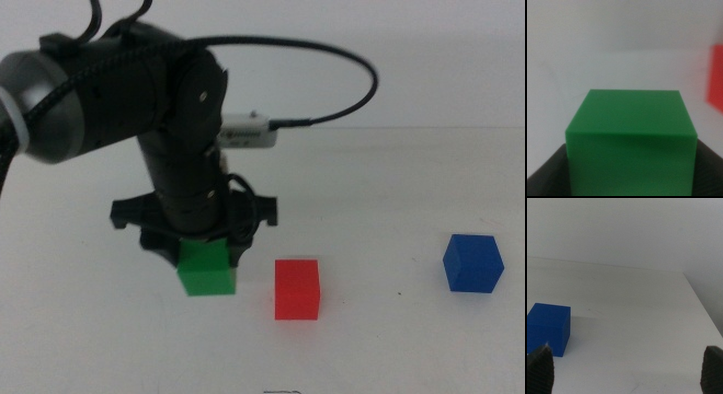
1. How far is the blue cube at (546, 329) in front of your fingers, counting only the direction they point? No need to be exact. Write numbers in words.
One hundred eighty-one millimetres
